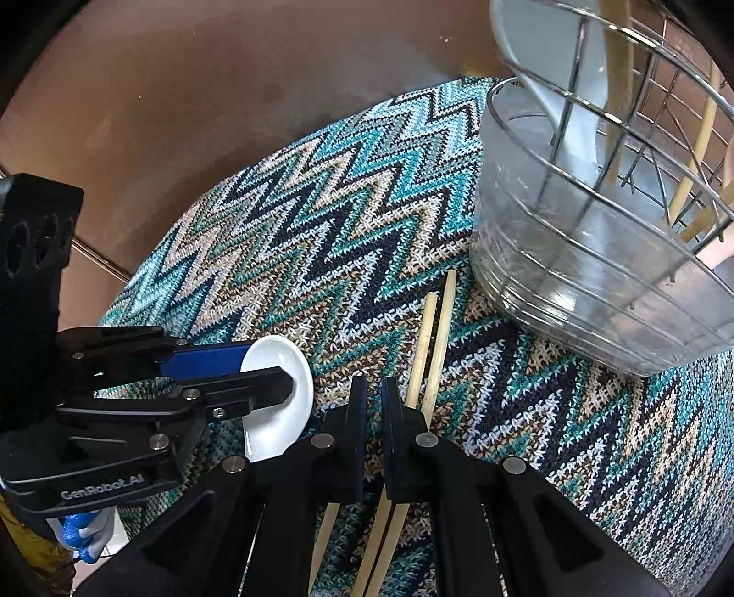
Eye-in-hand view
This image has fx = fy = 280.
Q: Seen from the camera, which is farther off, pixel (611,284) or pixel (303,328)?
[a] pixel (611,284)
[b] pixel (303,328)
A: b
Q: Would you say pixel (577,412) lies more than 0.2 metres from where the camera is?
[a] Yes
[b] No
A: b
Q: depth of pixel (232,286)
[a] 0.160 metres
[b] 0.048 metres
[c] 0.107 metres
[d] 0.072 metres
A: a
